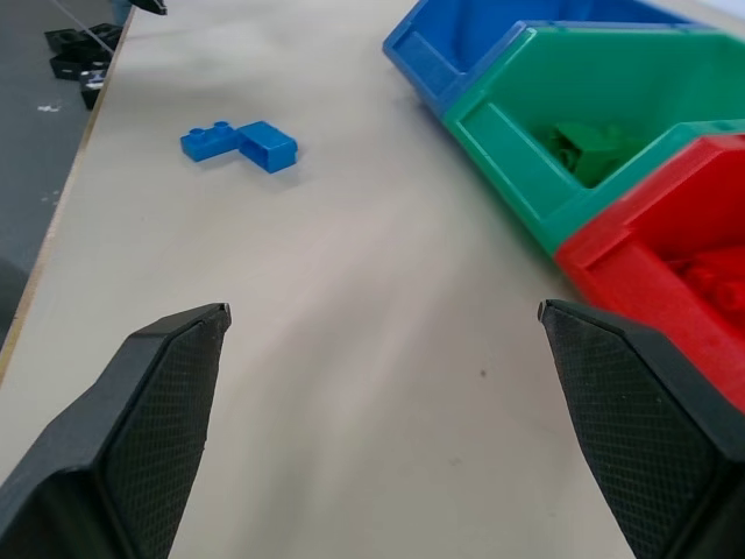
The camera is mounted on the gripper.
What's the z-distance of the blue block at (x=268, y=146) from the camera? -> I'd say 25.5 cm.
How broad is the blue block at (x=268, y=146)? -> 2.4 cm, roughly.
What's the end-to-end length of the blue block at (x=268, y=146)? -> Around 3.9 cm long.
